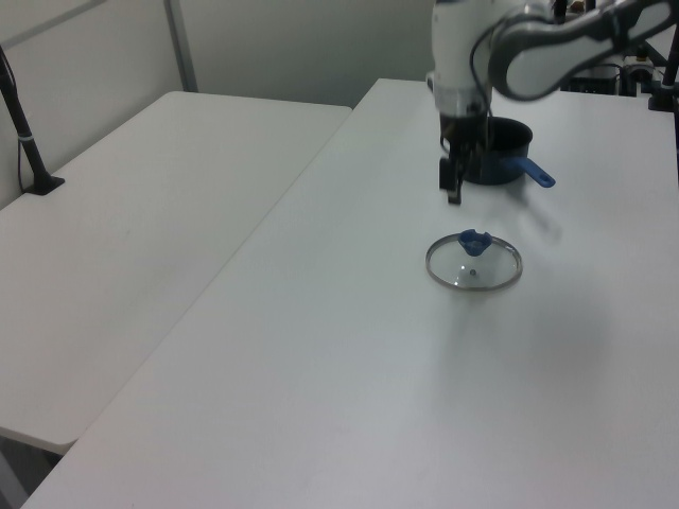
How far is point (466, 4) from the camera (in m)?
0.881
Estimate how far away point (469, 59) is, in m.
0.927
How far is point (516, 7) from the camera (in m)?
0.897
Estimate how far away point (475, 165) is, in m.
1.139
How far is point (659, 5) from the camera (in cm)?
79.2
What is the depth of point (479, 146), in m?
1.076
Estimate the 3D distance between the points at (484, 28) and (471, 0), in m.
0.046
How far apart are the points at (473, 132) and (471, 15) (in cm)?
18.7
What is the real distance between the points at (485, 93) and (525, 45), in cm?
15.0
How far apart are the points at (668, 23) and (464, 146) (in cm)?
33.4
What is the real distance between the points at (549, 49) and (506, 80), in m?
0.063
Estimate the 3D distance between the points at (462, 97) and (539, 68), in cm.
15.3
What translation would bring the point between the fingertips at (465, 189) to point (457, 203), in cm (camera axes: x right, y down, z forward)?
-2.0, 2.7, -3.8
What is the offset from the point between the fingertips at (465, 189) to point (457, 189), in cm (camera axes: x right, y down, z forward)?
-2.5, 0.7, -6.6
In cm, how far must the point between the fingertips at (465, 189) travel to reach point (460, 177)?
7.3
